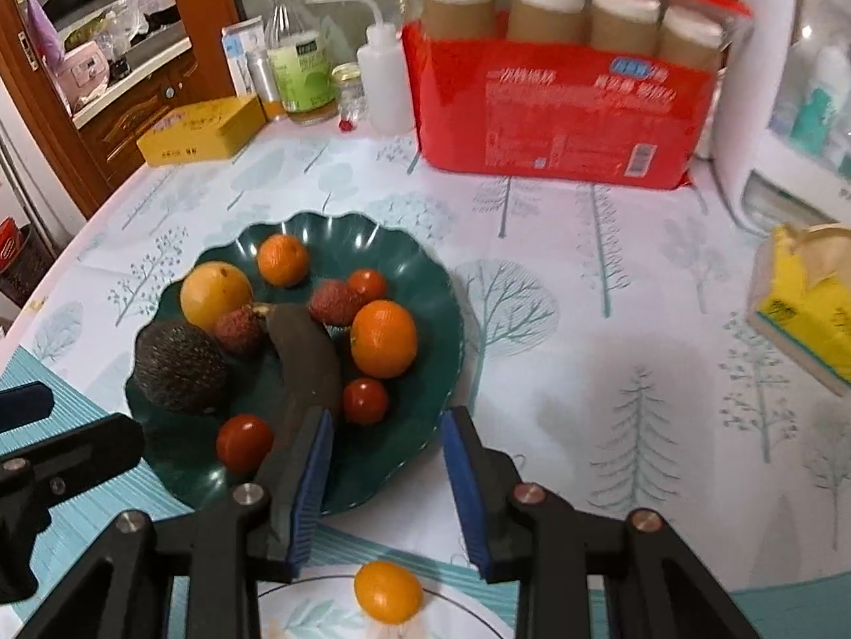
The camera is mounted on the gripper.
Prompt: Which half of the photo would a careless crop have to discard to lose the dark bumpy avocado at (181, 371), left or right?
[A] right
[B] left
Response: B

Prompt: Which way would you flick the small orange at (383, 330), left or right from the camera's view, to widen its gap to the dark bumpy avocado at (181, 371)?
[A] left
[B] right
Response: B

